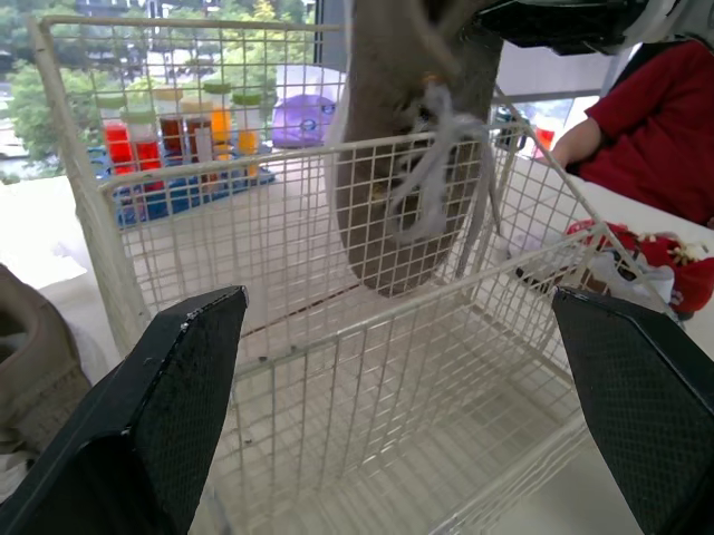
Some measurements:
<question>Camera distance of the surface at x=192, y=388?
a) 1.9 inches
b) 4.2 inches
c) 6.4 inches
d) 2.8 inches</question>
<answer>d)</answer>
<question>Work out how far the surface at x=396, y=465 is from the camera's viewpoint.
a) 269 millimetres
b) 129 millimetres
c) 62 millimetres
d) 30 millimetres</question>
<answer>a)</answer>
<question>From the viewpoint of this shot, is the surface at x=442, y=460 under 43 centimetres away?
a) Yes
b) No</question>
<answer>a)</answer>
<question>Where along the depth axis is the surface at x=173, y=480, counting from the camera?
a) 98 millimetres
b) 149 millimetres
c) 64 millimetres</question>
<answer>c)</answer>
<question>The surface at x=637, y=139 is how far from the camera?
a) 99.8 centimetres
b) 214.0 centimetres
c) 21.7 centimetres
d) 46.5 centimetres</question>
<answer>a)</answer>
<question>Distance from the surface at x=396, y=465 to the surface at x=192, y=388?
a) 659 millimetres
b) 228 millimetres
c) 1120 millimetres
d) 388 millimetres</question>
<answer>b)</answer>
